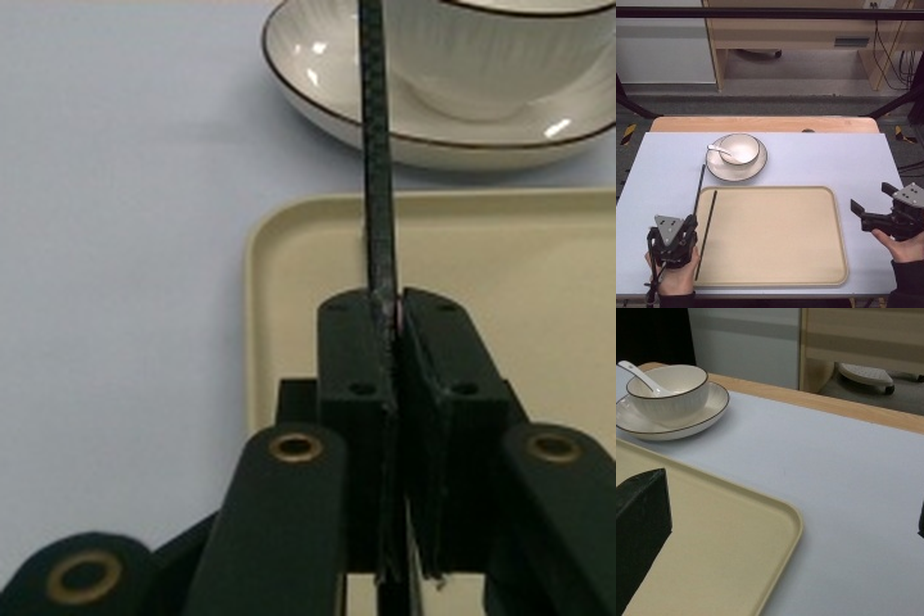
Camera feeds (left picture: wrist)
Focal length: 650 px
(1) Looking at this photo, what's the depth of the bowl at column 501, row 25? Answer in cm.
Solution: About 23.9 cm from the camera.
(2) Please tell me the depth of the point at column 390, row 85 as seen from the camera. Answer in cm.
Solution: Maybe 32.3 cm.
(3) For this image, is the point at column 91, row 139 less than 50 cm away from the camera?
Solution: yes
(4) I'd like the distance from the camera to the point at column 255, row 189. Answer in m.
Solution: Close to 0.275 m.
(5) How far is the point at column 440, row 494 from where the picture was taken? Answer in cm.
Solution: It's 7.7 cm away.
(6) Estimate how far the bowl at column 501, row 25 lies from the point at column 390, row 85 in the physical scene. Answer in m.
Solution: I get 0.089 m.
